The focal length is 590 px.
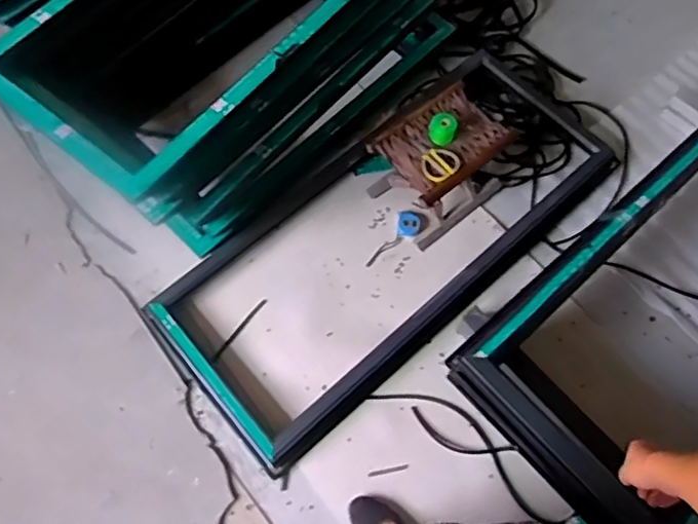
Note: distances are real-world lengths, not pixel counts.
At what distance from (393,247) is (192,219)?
22.14 inches

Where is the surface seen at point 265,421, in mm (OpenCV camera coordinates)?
(-210, 402, 1505)

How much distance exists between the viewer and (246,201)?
5.560ft

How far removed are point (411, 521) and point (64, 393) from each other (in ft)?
3.096

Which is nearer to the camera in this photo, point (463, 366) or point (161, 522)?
point (463, 366)

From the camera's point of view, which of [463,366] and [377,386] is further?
[377,386]

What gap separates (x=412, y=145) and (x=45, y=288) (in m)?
1.111

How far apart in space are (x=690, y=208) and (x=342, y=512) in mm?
1280

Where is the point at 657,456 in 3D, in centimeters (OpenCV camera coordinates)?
(34.1, 21.5, 64.1)

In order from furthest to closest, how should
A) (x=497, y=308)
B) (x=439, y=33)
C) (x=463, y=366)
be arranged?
(x=439, y=33), (x=497, y=308), (x=463, y=366)

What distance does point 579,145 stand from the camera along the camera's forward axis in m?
1.780

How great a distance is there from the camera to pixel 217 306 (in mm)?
1643

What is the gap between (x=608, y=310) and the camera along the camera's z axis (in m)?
1.603

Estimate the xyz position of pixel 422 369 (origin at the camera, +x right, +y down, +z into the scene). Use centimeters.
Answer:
(19.3, 28.1, 154.9)

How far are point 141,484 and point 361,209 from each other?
945 mm

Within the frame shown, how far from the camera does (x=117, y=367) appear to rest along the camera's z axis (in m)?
1.604

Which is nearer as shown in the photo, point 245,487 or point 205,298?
point 245,487

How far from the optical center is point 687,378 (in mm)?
1481

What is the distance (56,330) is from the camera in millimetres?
1662

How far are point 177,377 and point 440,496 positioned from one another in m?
0.741

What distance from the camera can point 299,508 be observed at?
4.698 ft

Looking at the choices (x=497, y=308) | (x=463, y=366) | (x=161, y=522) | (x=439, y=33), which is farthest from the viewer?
(x=439, y=33)

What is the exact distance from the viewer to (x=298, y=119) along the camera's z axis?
159.6cm
